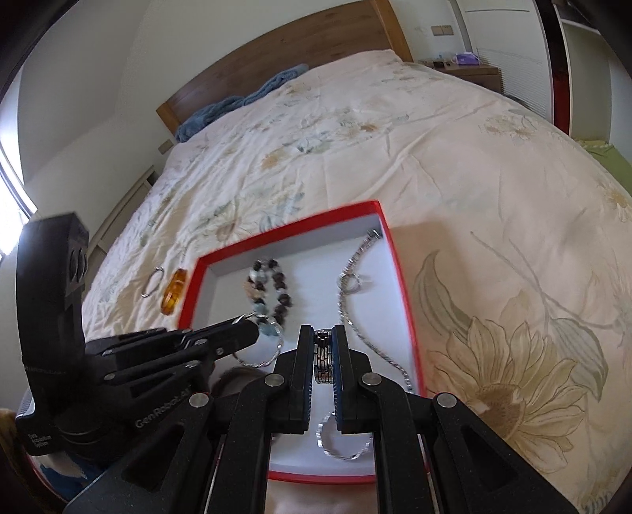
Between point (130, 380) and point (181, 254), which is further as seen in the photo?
point (181, 254)

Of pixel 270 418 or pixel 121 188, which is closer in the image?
pixel 270 418

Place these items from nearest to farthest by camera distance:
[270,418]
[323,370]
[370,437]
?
1. [270,418]
2. [323,370]
3. [370,437]

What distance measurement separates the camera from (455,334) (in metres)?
0.145

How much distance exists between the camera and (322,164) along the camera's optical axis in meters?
0.343

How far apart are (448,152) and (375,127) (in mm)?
184

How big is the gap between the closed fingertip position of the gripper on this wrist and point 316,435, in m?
0.082

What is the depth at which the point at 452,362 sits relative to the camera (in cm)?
13.6

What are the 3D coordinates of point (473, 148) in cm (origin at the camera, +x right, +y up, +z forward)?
(18.2, 14.6, 22.5)

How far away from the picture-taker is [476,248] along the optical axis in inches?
6.59

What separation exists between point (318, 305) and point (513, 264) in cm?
16.5

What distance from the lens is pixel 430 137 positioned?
0.273 metres

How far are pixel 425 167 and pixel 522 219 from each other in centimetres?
12.7

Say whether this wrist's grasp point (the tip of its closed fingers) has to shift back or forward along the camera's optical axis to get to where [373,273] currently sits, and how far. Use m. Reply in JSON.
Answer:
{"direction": "forward", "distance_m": 0.074}

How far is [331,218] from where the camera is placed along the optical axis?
0.713 ft

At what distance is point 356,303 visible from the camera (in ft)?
0.639

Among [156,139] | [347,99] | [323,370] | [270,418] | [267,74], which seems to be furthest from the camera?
[156,139]

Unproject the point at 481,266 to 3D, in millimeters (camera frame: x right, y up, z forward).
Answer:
(122, 3, 158)

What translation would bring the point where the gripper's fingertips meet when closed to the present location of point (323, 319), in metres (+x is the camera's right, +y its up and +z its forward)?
(0.000, -0.004, 0.068)

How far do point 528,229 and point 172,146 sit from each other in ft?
7.671

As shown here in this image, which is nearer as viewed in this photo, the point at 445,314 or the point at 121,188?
the point at 445,314

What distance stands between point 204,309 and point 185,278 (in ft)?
0.338

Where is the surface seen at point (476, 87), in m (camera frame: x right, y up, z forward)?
(0.371, 0.437, 0.367)

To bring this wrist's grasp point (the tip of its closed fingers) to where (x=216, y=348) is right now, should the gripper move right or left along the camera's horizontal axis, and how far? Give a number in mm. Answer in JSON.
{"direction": "left", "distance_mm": 65}

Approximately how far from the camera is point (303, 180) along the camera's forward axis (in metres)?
0.335

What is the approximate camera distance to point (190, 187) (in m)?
0.565

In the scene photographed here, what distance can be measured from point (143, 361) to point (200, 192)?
0.521 meters
